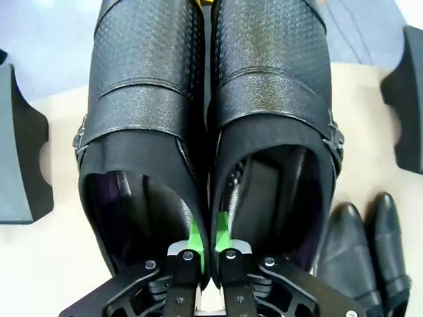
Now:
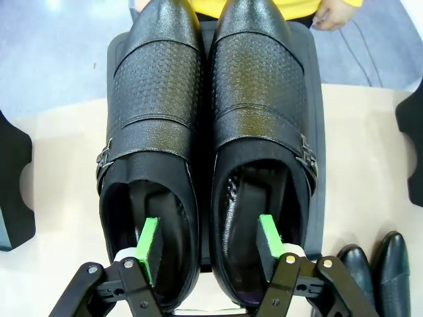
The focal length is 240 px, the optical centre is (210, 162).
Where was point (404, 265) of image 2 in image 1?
[395, 223]
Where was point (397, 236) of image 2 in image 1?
[387, 196]
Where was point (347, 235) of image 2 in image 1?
[340, 194]
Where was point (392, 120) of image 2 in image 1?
[377, 94]
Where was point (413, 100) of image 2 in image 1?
[395, 74]
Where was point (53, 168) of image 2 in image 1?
[71, 144]
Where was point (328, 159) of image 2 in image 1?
hidden
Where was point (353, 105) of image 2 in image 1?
[341, 80]
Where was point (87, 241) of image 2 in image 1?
hidden
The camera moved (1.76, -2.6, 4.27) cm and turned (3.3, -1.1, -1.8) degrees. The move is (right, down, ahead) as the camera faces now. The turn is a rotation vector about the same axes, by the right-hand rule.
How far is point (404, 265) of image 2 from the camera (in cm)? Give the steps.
Match in image 1: (395, 223)
Lens distortion: too large to triangulate
Depth: about 24.0 cm
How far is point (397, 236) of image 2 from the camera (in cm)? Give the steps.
Match in image 1: (387, 196)
Lens distortion: too large to triangulate
Depth: about 25.6 cm
